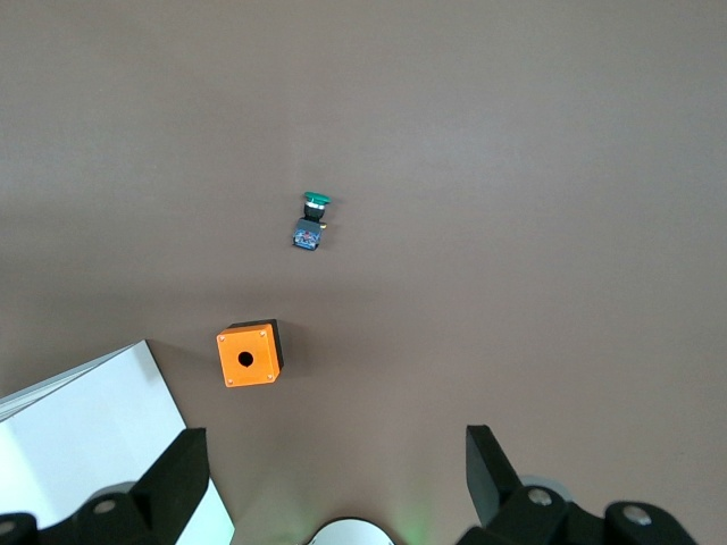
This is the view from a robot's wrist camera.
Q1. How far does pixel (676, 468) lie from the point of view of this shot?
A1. roughly 68.2 cm

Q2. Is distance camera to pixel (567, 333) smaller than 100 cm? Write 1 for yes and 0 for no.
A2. 1

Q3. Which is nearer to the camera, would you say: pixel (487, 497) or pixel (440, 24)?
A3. pixel (487, 497)

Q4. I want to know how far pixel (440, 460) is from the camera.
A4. roughly 69.7 cm

